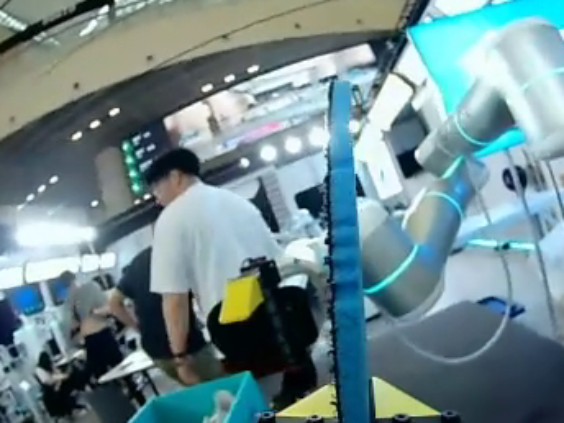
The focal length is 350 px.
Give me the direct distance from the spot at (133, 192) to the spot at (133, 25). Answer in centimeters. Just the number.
326.7
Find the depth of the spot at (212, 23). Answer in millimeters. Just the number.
5127
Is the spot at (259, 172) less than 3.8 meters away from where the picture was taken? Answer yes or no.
no
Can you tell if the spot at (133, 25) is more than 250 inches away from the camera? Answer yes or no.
no
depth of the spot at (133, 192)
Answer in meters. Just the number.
6.680
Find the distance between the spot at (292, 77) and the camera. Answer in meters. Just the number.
6.571
